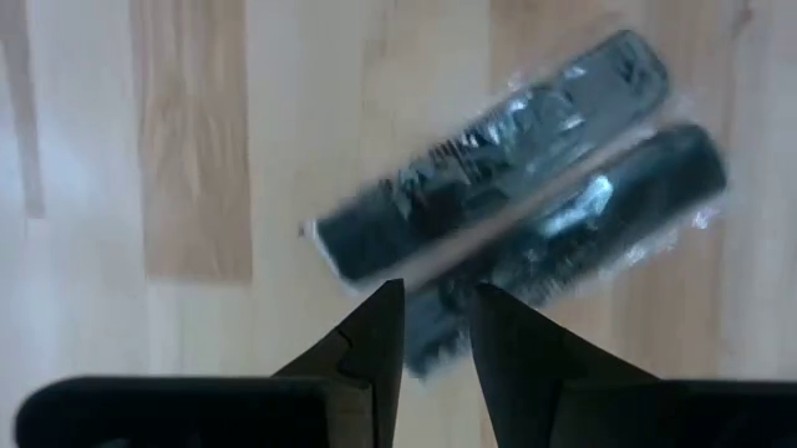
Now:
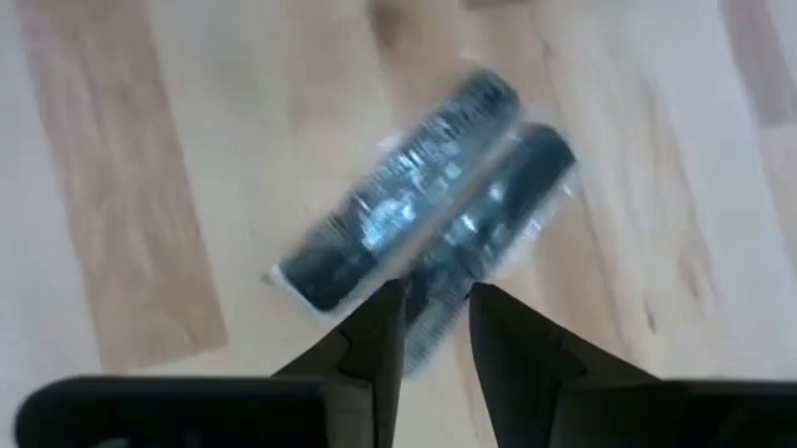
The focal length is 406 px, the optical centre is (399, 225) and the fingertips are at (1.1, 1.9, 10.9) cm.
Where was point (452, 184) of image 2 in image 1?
[542, 174]
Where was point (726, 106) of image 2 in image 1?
out of view
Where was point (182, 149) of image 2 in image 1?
[246, 67]
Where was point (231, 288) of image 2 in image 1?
[265, 229]
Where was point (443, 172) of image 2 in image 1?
[537, 157]
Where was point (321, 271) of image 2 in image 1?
[355, 241]
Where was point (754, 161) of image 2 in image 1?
out of view
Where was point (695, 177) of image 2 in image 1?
out of view
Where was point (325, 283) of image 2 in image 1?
[357, 253]
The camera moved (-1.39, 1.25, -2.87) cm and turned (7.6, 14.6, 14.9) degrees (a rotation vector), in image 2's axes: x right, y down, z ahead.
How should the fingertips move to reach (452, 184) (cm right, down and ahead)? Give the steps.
Same point in image 1: (542, 174)
Lens distortion: small
With the camera's turn undone = (542, 174) rotated by (-7.6, -14.6, -14.9) degrees = (423, 209)
Parallax in x = 423 − 452 = -29 px
Pixels from centre = 423 − 399 = 24 px
Depth = (focal length × move right − pixels from centre × move ahead) ÷ parallax = (406 × (-1.39) − 24 × (-2.87)) ÷ (-29) = (-564.34 − (-68.88)) ÷ (-29) = -495.46 ÷ (-29) = 17.1 cm
Right of the camera = (x − centre x) × depth ÷ focal length = (452 − 399) × 17.1 ÷ 406 = 2.2 cm
Down from the camera = (y − centre y) × depth ÷ focal length = (184 − 225) × 17.1 ÷ 406 = -1.7 cm
From the fingertips = (right, down, depth) − fingertips = (2.2, -1.7, 17.1) − (1.1, 1.9, 10.9) = (1.1, -3.6, 6.2) cm
Between the fingers? no
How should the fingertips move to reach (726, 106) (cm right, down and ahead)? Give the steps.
Same point in image 1: out of view, so can't triangulate
Depth ≈ 19.8 cm
Right of the camera ≈ 16.2 cm
Down from the camera ≈ -5.9 cm
From the fingertips = (right, down, depth) − fingertips = (16.2, -5.9, 19.8) − (1.1, 1.9, 10.9) = (15.1, -7.8, 8.9) cm
Between the fingers? no
